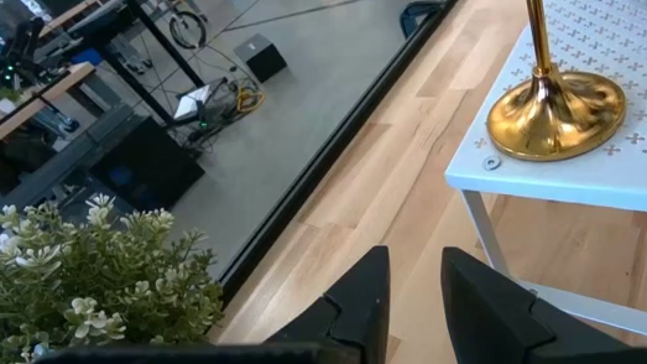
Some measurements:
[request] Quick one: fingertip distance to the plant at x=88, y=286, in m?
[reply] 0.243 m
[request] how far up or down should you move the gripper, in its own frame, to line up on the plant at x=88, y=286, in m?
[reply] 0.085 m down
